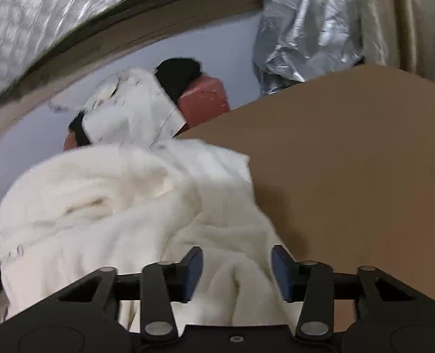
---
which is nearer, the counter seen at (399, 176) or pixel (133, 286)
pixel (133, 286)

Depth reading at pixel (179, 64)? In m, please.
0.620

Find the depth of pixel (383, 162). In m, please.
0.295

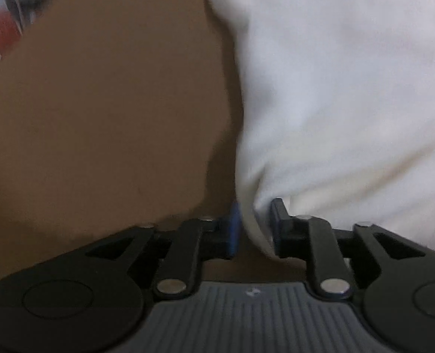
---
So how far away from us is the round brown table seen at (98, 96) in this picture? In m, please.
0.300

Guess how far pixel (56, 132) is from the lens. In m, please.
0.285

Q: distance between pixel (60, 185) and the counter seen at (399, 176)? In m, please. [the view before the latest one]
0.398

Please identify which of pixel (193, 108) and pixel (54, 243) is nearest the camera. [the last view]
pixel (54, 243)

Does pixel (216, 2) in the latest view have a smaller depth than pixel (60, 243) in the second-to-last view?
no

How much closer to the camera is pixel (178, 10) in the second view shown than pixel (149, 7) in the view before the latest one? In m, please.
0.331

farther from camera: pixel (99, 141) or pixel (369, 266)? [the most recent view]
pixel (99, 141)

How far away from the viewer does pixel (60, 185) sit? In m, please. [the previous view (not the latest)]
0.271

